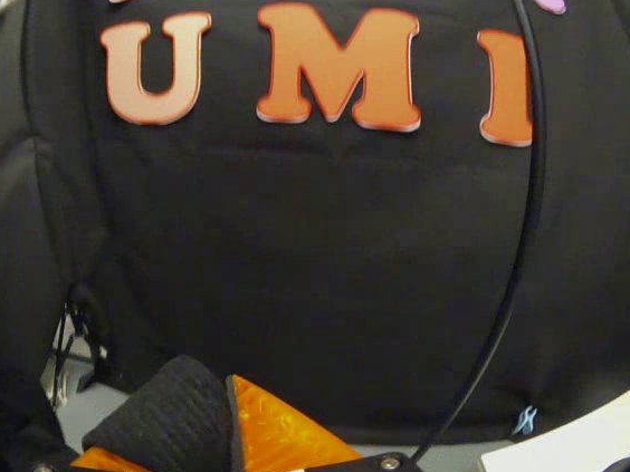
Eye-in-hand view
The camera is separated from the spot at x=389, y=5 by 714 millimetres.
Taking depth into account, the spot at x=137, y=295 and the spot at x=307, y=135 are 659 millimetres apart.
The Euclidean distance from the spot at x=358, y=56 to the spot at x=314, y=54 measures 103 millimetres.
Along the camera's viewing axis, the spot at x=314, y=54 is 740 millimetres out.
The spot at x=358, y=56 sits 735 millimetres from the camera.
The spot at x=198, y=292 appears at a camera distance of 876 millimetres.
The direct distance between the spot at x=232, y=124 and the spot at x=198, y=292 works out to 488 millimetres.
